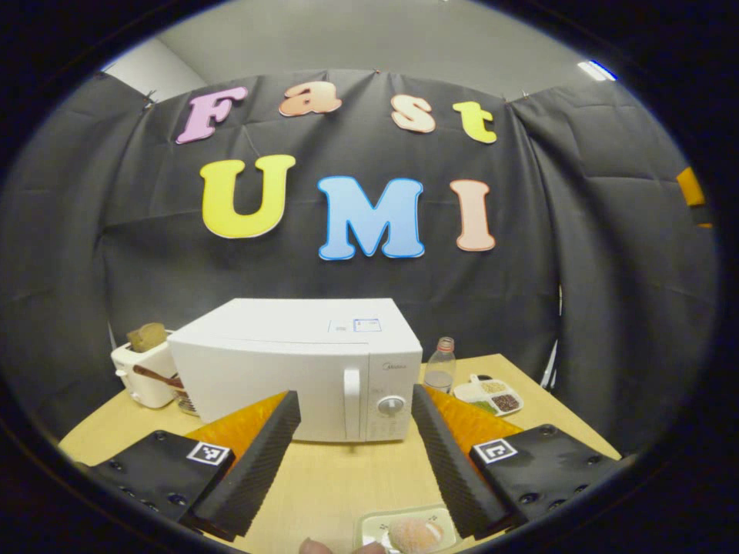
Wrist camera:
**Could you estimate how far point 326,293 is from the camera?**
About 32.1 inches from the camera.

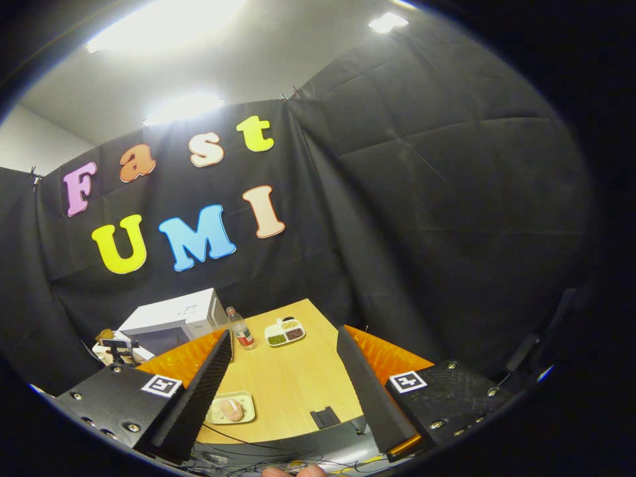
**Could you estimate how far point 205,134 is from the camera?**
About 38.6 inches from the camera.

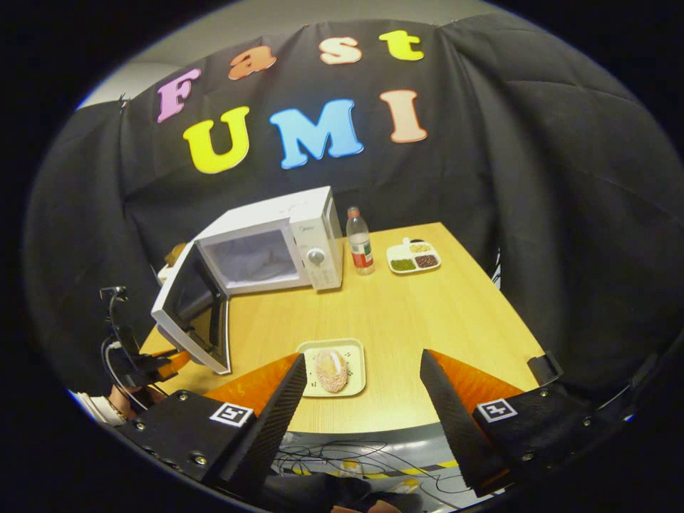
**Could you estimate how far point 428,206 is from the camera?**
About 37.5 inches from the camera.

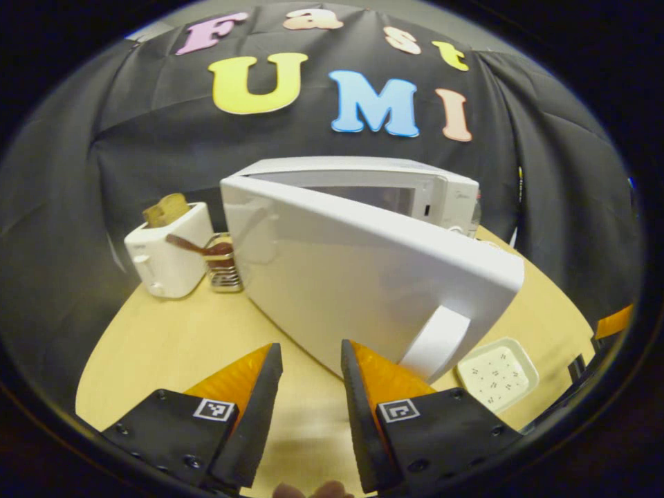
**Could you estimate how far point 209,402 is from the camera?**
About 2.3 inches from the camera.

